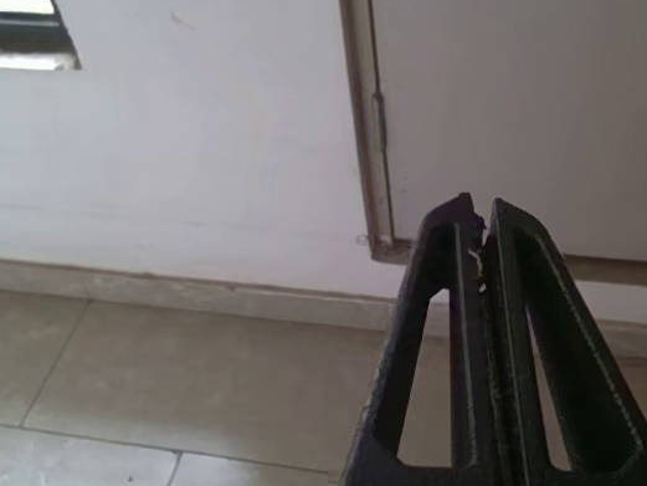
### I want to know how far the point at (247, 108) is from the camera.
118 centimeters

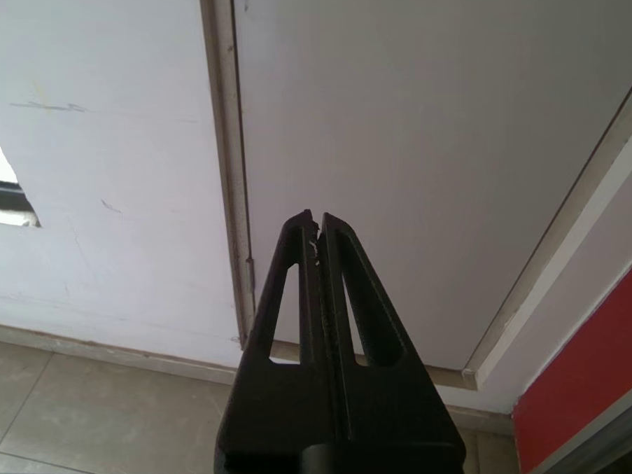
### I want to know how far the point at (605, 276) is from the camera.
77 centimeters

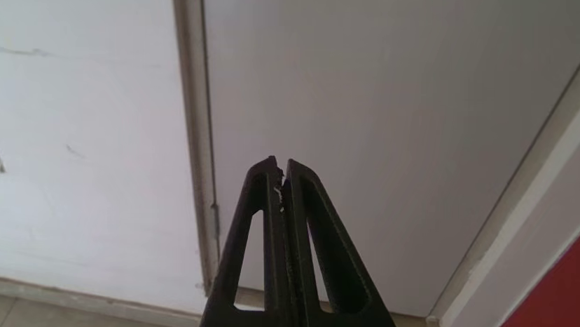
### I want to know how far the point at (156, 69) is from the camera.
68 centimeters

